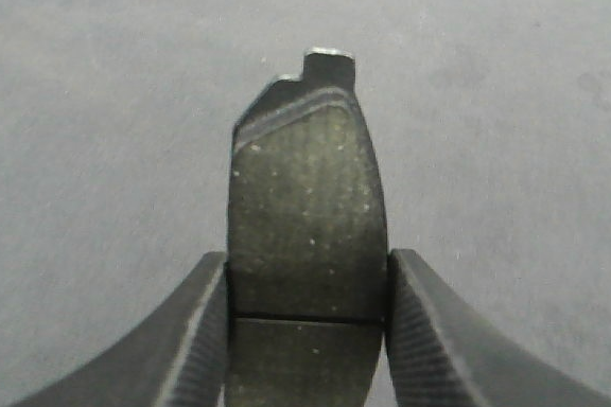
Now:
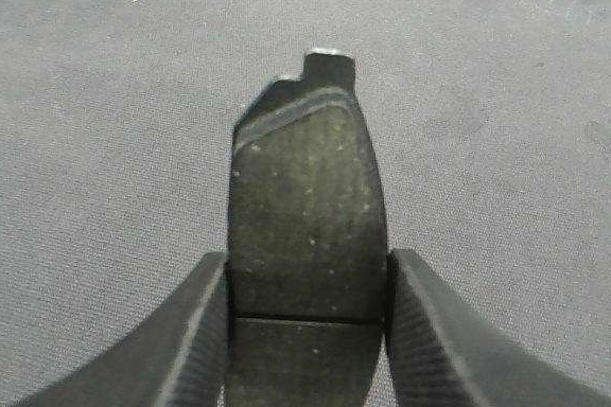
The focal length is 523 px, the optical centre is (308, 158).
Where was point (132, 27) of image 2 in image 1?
out of view
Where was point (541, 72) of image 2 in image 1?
[538, 31]
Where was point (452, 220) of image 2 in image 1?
[456, 155]
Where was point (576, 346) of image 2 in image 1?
[567, 255]
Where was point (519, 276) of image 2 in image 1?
[516, 199]
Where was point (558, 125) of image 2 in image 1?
[553, 76]
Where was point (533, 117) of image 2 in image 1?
[530, 69]
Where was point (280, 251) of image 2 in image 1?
moved
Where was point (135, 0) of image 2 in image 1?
out of view
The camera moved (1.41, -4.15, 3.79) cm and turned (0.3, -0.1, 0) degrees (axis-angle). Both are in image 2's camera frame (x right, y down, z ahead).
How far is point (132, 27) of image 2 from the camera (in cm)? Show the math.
Match in image 1: out of view, so can't triangulate
Depth ≈ 48.4 cm
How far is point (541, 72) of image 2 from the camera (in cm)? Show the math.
Match in image 1: (538, 31)
Lens distortion: small
With the camera's turn undone = (538, 31) rotated by (-0.3, 0.1, 0) degrees = (539, 34)
Shift in y = 34 - 72 = -38 px
Pixels from centre = 34 - 158 = -124 px
Depth = (focal length × move down - pixels from centre × move ahead) / shift = (523 × (-4.15) - (-124) × 3.79) / (-38) = (-2170.45 - (-469.96)) / (-38) = -1700.49 / (-38) = 44.7 cm
